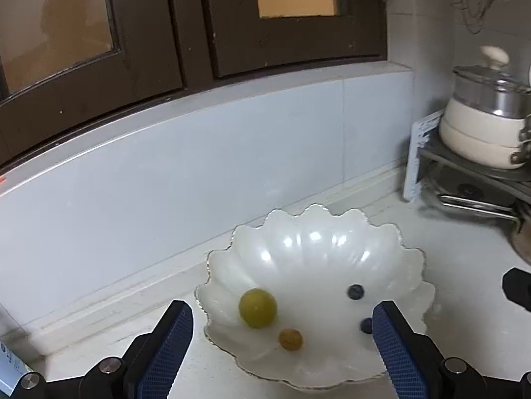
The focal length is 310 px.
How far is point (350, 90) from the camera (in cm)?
42.7
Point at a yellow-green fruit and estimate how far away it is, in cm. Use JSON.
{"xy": [256, 303], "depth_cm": 34.9}
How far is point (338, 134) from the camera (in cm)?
45.9
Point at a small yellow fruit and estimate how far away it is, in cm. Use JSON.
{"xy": [289, 339], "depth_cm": 32.8}
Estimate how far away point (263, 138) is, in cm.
39.4
